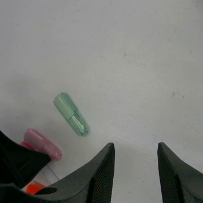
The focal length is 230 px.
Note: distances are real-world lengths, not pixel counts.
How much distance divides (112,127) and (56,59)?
0.169 meters

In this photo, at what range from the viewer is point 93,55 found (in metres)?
0.388

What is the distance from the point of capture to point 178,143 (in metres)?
0.296

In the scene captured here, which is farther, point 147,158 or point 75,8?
point 75,8

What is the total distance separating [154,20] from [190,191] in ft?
1.040

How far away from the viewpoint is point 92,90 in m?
0.379

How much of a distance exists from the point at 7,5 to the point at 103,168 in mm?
514

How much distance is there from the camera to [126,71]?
1.158 ft

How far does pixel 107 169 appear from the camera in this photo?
106mm

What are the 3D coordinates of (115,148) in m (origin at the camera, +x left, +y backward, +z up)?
(-0.022, -0.344, -0.073)

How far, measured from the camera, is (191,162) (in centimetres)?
28.4

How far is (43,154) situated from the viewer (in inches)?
15.07

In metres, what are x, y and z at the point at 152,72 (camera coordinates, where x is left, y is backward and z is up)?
(-0.076, -0.330, 0.043)

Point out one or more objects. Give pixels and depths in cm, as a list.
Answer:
- pink cap (42, 144): 40.4 cm
- green cap (71, 114): 38.6 cm

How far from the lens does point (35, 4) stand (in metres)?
0.475

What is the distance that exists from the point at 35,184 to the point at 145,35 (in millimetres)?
315

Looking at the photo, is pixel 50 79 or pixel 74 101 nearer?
pixel 74 101

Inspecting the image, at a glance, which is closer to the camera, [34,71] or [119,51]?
[119,51]
